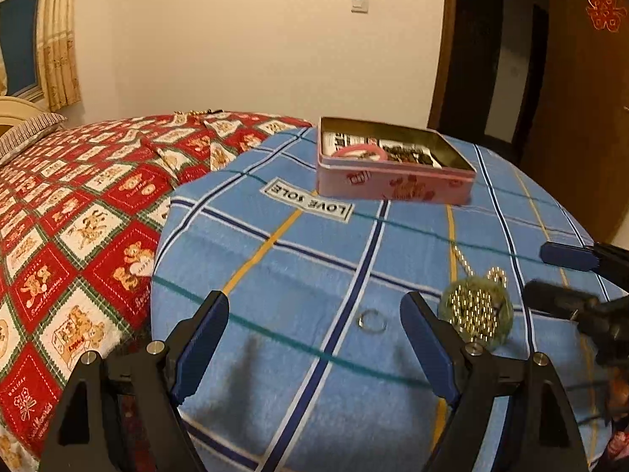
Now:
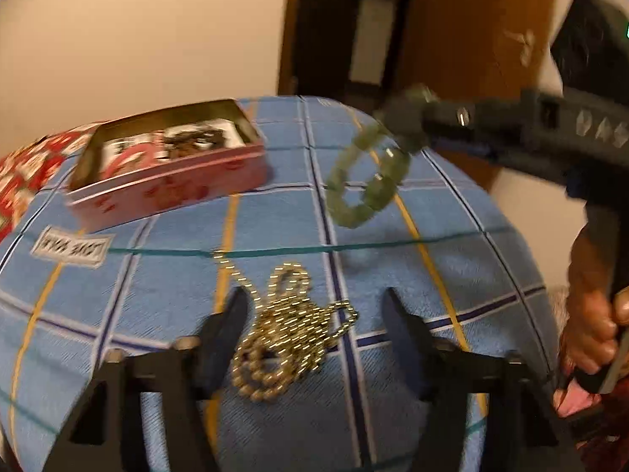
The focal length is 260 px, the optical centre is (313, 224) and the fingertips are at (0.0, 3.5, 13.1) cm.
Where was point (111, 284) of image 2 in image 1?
[364, 238]
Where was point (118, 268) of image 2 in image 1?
[370, 228]
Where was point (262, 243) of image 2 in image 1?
[474, 241]
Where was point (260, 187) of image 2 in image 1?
[463, 205]
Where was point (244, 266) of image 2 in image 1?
[465, 252]
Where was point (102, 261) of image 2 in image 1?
[348, 219]
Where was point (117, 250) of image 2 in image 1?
[362, 215]
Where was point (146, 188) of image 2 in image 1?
[393, 177]
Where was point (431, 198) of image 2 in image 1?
[567, 242]
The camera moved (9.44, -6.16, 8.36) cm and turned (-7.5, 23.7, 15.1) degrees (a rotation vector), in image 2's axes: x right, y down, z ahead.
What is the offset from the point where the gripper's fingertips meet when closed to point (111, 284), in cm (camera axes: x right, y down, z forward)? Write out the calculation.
In image 1: (364, 238)
Lens distortion: too large to triangulate
Depth ≈ 14.4 cm
Right of the camera ≈ -14.8 cm
Down from the camera ≈ 4.4 cm
From the fingertips = (right, down, depth) − fingertips = (-14.8, 4.4, 14.4) − (0.0, 3.5, 13.1) = (-14.8, 0.9, 1.3) cm
Is that point where the fingertips would close? no
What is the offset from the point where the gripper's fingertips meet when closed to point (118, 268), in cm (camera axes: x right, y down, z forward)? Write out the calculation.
In image 1: (370, 228)
Lens distortion: too large to triangulate
Depth ≈ 15.5 cm
Right of the camera ≈ -14.8 cm
Down from the camera ≈ 3.3 cm
From the fingertips = (right, down, depth) − fingertips = (-14.8, 3.3, 15.5) − (0.0, 3.5, 13.1) = (-14.8, -0.2, 2.4) cm
Is that point where the fingertips would close? no
